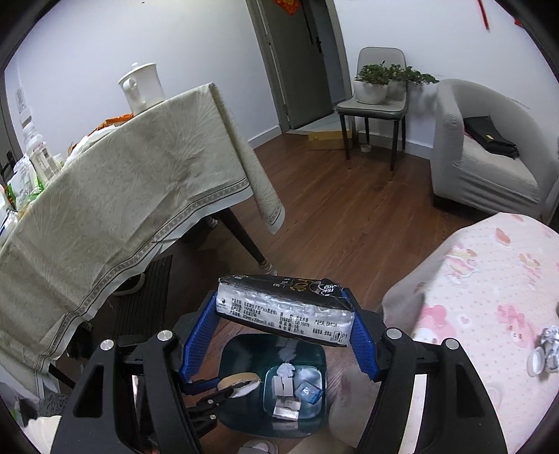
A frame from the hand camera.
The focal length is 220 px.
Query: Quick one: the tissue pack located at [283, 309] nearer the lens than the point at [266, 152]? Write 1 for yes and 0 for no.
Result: 1
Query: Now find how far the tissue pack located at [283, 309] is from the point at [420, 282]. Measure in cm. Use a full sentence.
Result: The distance of the point at [420, 282] from the tissue pack located at [283, 309] is about 23.2 cm.
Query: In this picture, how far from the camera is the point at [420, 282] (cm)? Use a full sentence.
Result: The distance from the camera to the point at [420, 282] is 23.4 cm.
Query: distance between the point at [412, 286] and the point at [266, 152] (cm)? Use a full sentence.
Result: The straight-line distance between the point at [412, 286] and the point at [266, 152] is 180.0 cm.
